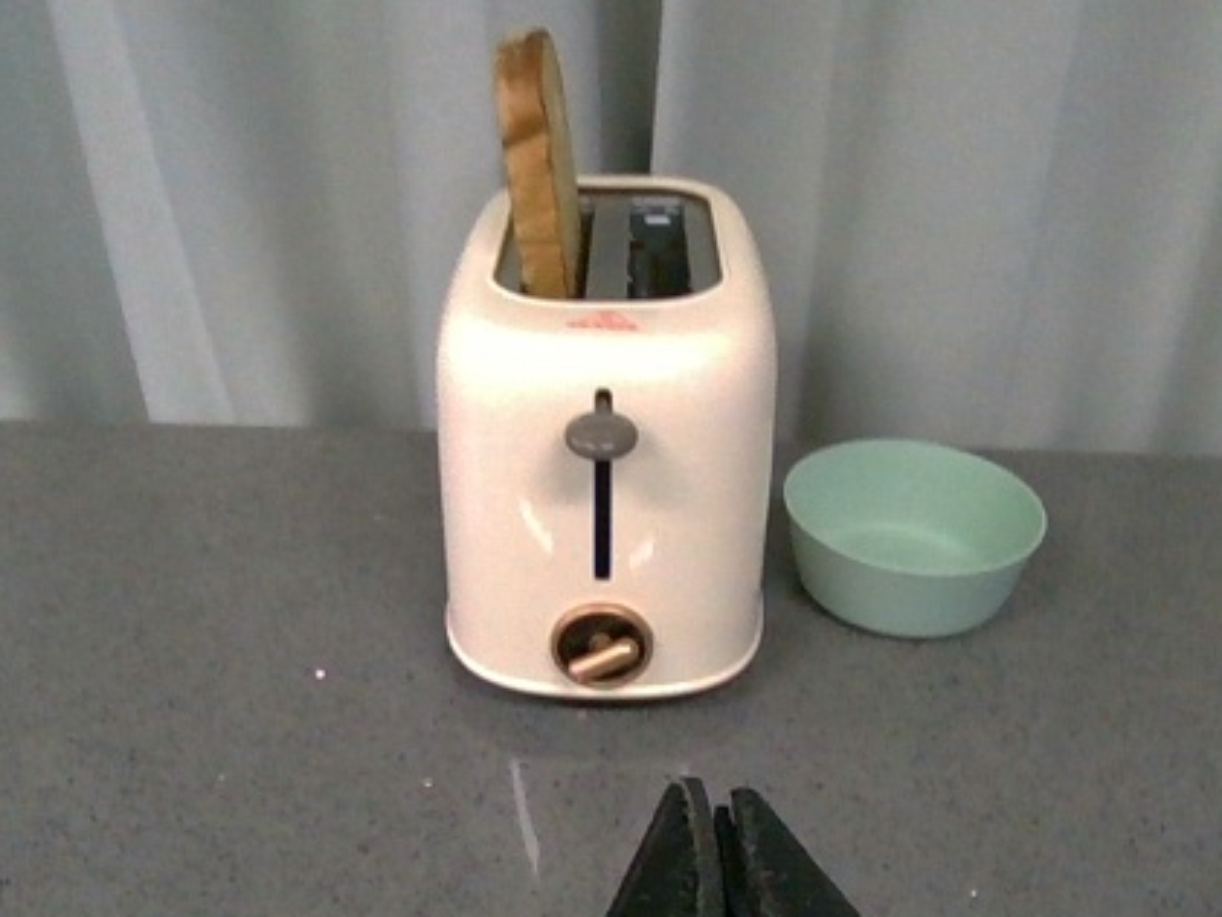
In this image, is the green bowl narrower than 23 cm? Write 1 for yes and 0 for no.
1
depth check: the brown slab vs the green bowl, which is farther
green bowl
How far off is the toaster from whoever took this picture? Measure in cm. A rough figure will do. Just the number.
41
